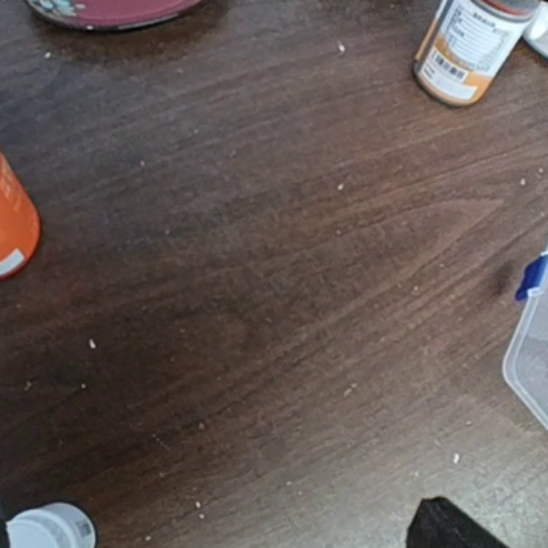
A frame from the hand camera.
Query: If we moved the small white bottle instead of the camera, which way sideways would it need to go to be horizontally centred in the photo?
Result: right
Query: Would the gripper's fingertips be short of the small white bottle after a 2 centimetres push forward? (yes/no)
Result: yes
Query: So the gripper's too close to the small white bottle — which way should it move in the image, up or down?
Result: up
